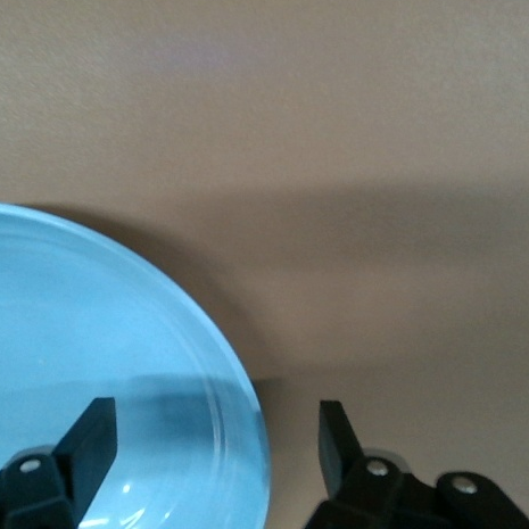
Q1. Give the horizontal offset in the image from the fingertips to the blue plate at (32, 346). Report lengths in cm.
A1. Probably 7.2 centimeters left.

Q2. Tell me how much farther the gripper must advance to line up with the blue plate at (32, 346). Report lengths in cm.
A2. It's 0.6 centimeters.

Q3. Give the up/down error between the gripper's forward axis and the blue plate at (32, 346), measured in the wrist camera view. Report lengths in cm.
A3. I'd say 2.6 centimeters up.

